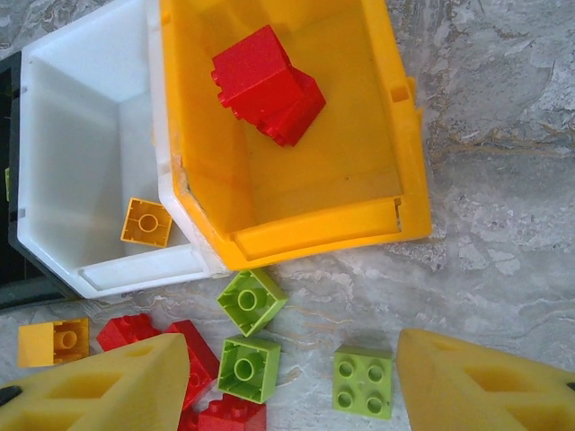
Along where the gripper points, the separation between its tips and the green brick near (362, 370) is 6.7 centimetres.
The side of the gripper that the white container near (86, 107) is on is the left.
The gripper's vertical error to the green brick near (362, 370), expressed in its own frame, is 8.6 centimetres down.
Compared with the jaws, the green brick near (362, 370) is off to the right.
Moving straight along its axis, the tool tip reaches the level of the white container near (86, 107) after 22.2 centimetres.
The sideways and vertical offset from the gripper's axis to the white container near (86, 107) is 16.3 centimetres to the left and 3.2 centimetres up.
